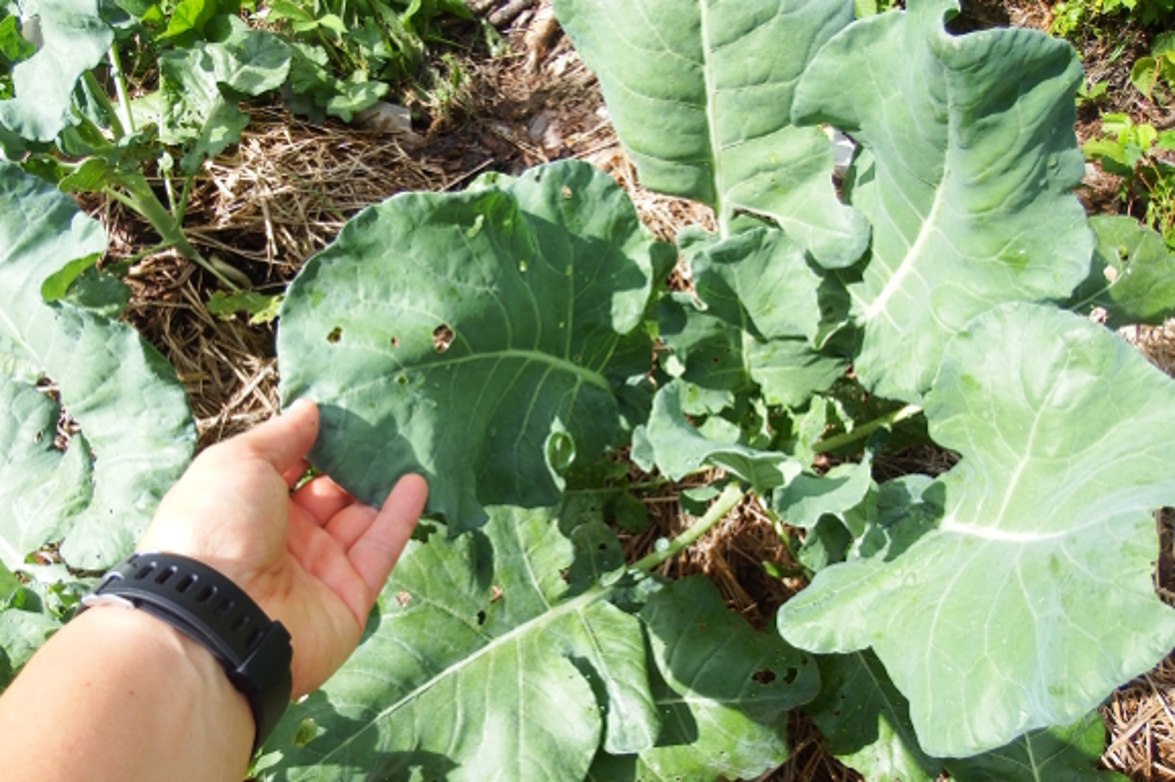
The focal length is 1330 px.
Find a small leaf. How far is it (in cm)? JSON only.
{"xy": [706, 452], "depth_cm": 47.8}
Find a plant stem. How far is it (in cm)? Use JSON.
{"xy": [162, 221], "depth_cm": 69.7}
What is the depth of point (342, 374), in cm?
47.8
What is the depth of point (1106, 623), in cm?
41.3
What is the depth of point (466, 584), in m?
0.576
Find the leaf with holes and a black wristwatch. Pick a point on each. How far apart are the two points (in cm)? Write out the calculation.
Leaf with holes: pixel (475, 337), depth ≈ 50.4 cm
Black wristwatch: pixel (209, 623), depth ≈ 45.0 cm
Gap across the image ≈ 13.1 cm
Depth gap = 50.4 − 45.0 = 5.4 cm
Straight-line distance = √(gap across the image² + depth gap²) = √(13.1² + 5.4²) = 14.2 cm
